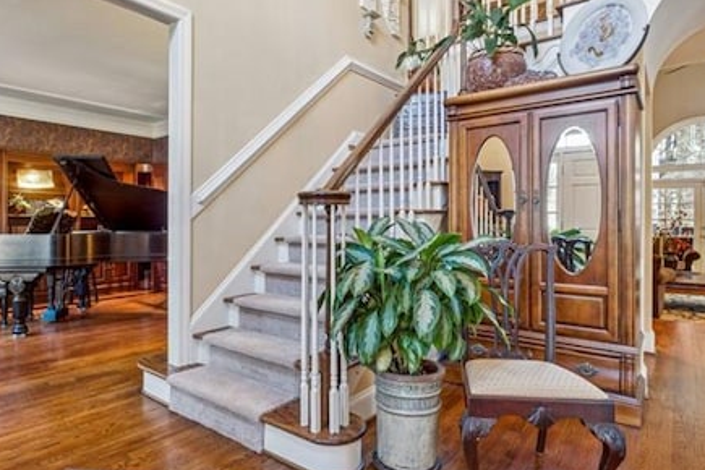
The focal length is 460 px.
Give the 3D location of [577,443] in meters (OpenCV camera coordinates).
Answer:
(1.11, 1.03, 2.35)

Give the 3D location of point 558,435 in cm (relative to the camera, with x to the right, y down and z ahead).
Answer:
(106, 103, 243)

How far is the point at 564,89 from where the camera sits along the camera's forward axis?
264cm

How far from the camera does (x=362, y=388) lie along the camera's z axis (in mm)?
2524

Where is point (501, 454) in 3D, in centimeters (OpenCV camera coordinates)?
(70, 103, 221)

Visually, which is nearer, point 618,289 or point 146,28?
point 618,289

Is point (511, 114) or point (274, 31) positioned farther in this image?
point (274, 31)

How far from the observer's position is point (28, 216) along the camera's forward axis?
6014mm

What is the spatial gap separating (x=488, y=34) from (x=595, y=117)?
0.93 m

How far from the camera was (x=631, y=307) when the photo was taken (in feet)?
8.33

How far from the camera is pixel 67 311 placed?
5027 mm

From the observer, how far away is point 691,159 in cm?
873

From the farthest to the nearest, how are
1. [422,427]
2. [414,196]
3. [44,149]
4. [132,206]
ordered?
1. [44,149]
2. [132,206]
3. [414,196]
4. [422,427]

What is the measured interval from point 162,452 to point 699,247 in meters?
9.79

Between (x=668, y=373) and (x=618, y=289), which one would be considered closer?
(x=618, y=289)

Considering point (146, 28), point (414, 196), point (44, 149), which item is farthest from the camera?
point (44, 149)

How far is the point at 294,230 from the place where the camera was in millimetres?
3554

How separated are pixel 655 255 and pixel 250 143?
17.9 feet

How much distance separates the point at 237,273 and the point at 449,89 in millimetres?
2158

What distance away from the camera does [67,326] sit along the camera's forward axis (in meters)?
4.63

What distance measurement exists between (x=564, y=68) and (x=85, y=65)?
4675 mm

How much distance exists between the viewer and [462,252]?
6.27 ft

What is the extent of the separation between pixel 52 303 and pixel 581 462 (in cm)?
513
